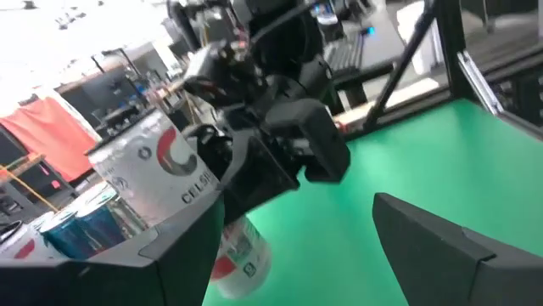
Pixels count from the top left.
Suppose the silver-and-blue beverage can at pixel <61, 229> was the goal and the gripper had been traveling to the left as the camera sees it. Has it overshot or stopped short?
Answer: stopped short
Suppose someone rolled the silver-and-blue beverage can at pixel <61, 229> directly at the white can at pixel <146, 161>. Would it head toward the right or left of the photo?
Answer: right
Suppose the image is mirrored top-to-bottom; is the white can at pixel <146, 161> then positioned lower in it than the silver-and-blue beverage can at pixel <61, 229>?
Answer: yes
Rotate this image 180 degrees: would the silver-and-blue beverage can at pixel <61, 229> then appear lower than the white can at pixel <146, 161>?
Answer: no
